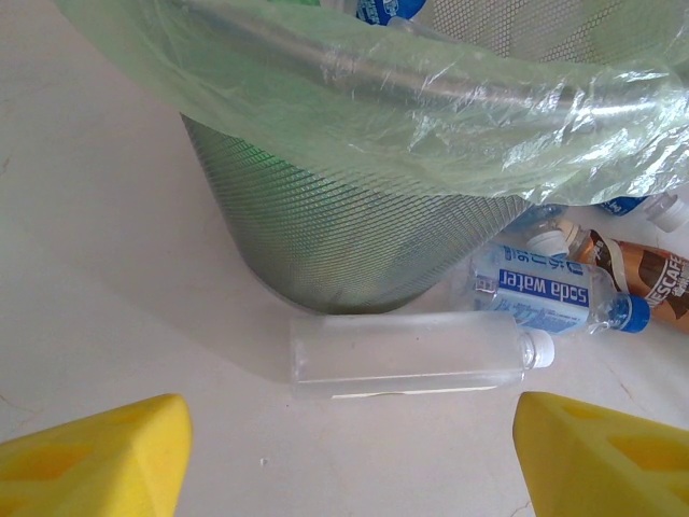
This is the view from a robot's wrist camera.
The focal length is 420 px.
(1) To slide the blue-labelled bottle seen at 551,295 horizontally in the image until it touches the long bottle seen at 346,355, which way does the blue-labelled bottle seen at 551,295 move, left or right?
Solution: Left.
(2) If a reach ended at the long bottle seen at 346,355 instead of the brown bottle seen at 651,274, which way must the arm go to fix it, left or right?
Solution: Right.
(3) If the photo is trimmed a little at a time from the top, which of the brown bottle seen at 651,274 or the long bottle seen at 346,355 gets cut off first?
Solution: The brown bottle.
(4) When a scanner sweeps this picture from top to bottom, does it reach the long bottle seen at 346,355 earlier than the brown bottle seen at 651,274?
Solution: No.
